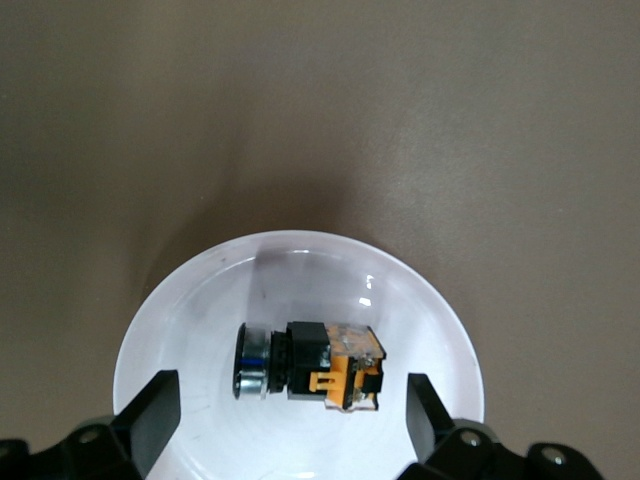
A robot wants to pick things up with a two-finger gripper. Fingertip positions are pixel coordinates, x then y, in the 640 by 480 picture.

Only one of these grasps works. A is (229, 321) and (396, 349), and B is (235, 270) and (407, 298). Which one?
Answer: A

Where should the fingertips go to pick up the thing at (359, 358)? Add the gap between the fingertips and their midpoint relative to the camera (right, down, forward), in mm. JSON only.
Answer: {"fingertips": [[286, 285], [337, 421]], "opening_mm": 77, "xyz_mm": [-5, 57, 192]}

